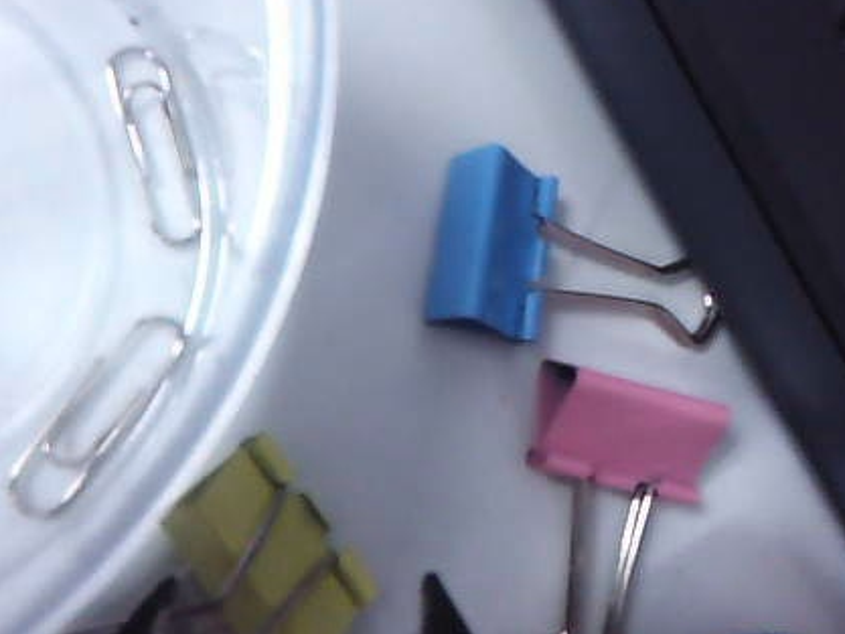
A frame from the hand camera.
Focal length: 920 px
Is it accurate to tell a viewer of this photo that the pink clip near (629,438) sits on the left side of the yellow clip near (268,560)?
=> No
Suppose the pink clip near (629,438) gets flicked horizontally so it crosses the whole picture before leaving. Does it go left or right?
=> Left
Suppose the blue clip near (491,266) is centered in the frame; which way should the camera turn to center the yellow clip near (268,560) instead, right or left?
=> Left
